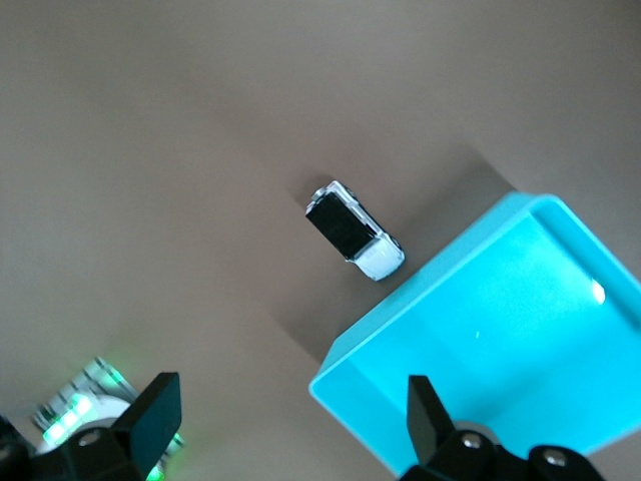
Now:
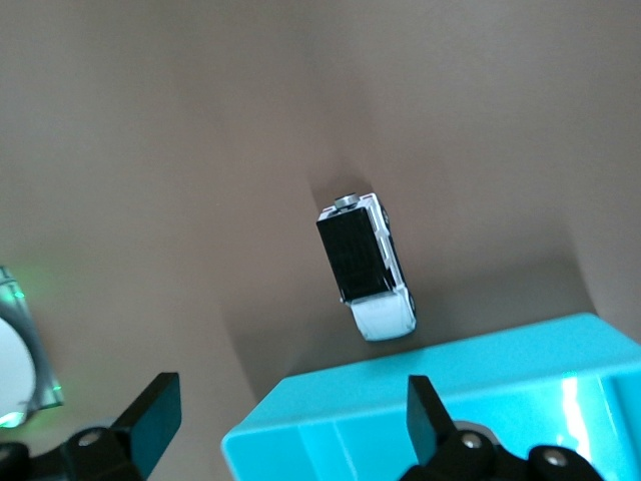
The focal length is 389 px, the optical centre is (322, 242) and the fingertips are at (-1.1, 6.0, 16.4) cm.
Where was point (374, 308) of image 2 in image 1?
[370, 255]
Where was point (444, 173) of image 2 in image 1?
[374, 146]
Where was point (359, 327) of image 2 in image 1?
[366, 274]
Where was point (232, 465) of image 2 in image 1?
[326, 405]
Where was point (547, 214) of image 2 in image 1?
[453, 142]
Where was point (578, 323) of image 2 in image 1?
[505, 201]
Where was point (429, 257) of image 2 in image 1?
[391, 205]
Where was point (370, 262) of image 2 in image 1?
[352, 225]
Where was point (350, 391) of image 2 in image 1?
[379, 318]
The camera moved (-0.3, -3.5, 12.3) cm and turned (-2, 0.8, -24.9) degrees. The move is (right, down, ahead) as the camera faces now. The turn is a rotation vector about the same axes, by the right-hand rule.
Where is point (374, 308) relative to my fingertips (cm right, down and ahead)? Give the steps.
Same point in image 1: (370, 255)
Lens distortion: small
Corrected for the turn = (370, 255) rotated by (2, -0.8, 24.9) degrees = (358, 260)
Parallax in y = 260 − 308 = -48 px
Pixels from centre = 260 − 242 = 18 px
Depth = (focal length × move down − pixels from centre × move ahead) ÷ parallax = (389 × (-3.5) − 18 × 12.3) ÷ (-48) = (-1361.5 − 221.4) ÷ (-48) = -1582.9 ÷ (-48) = 33.0 cm
Right of the camera = (x − centre x) × depth ÷ focal length = (374 − 322) × 33.0 ÷ 389 = 4.4 cm
Down from the camera = (y − centre y) × depth ÷ focal length = (308 − 242) × 33.0 ÷ 389 = 5.6 cm
From the fingertips = (right, down, depth) − fingertips = (4.4, 5.6, 33.0) − (-1.1, 6.0, 16.4) = (5.5, -0.4, 16.6) cm
Between the fingers? no
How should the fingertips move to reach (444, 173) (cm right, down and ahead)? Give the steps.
Same point in image 1: (374, 146)
Lens distortion: small
Corrected for the turn = (374, 146) rotated by (2, -0.8, 24.9) degrees = (408, 162)
Parallax in x = 408 − 444 = -36 px
Pixels from centre = 408 − 322 = 86 px
Depth = (focal length × move right − pixels from centre × move ahead) ÷ parallax = (389 × (-0.3) − 86 × 12.3) ÷ (-36) = (-116.7 − 1057.8) ÷ (-36) = -1174.5 ÷ (-36) = 32.6 cm
Right of the camera = (x − centre x) × depth ÷ focal length = (444 − 322) × 32.6 ÷ 389 = 10.2 cm
Down from the camera = (y − centre y) × depth ÷ focal length = (173 − 242) × 32.6 ÷ 389 = -5.8 cm
From the fingertips = (right, down, depth) − fingertips = (10.2, -5.8, 32.6) − (-1.1, 6.0, 16.4) = (11.3, -11.8, 16.2) cm
Between the fingers? no
